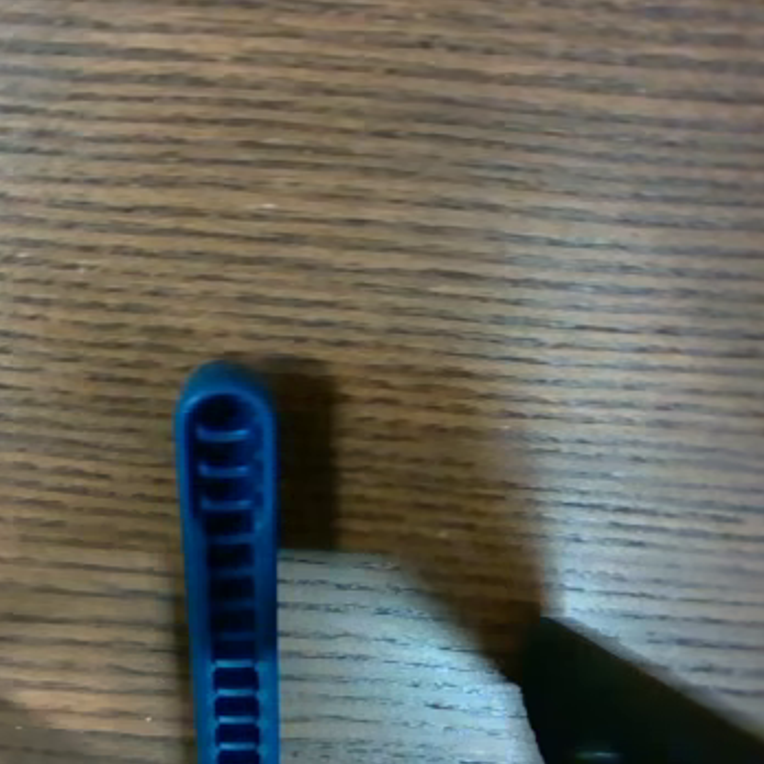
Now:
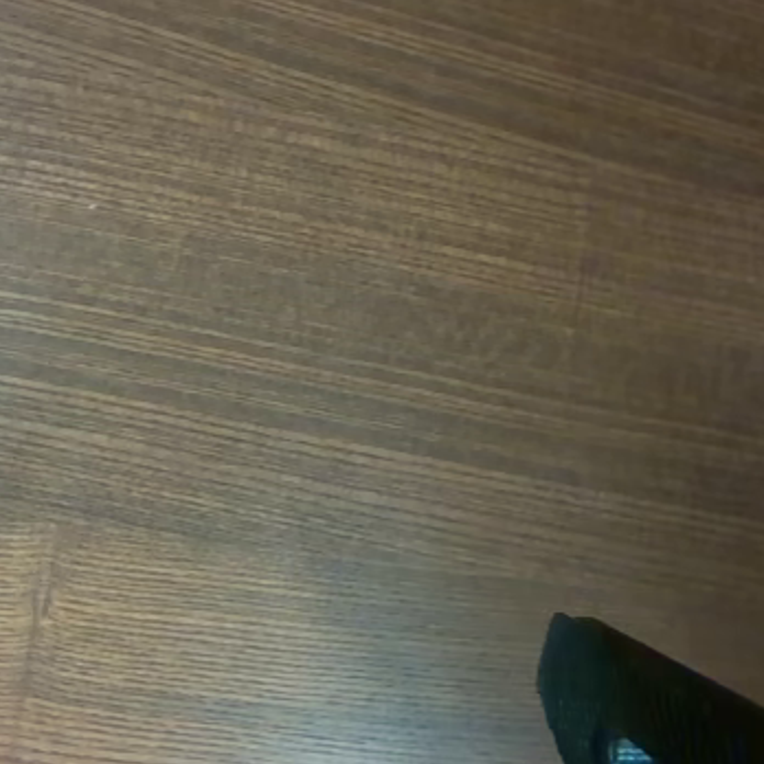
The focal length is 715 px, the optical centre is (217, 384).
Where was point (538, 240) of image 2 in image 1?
out of view
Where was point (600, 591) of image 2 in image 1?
out of view
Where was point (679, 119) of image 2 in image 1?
out of view
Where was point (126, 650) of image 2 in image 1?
[82, 303]
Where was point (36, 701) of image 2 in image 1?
out of view
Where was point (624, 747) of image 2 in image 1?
on the gripper
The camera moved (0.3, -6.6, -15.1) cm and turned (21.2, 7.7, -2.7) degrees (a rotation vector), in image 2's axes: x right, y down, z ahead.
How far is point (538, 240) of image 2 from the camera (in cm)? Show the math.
Same point in image 1: out of view, so can't triangulate
Estimated depth ≈ 24.9 cm
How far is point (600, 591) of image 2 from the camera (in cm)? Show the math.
Same point in image 1: out of view, so can't triangulate
Estimated depth ≈ 24.7 cm
